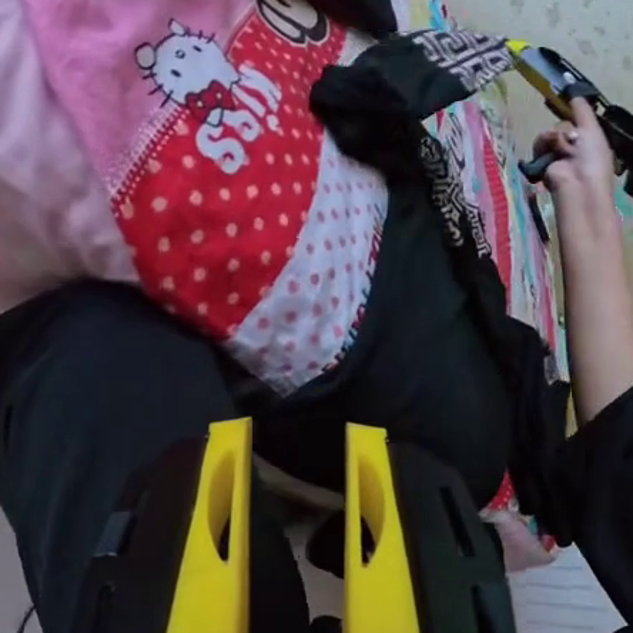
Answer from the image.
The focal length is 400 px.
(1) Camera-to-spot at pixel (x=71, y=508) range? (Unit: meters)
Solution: 0.173 meters
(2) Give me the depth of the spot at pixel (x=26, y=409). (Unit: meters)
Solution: 0.200 meters
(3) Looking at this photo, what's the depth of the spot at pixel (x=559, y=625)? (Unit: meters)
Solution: 1.654 meters
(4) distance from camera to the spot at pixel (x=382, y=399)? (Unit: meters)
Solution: 0.360 meters
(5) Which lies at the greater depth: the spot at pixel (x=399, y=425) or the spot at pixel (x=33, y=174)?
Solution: The spot at pixel (x=399, y=425)
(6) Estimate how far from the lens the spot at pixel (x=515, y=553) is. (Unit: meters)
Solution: 0.921 meters
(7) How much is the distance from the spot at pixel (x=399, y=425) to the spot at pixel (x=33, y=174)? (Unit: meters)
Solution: 0.361 meters
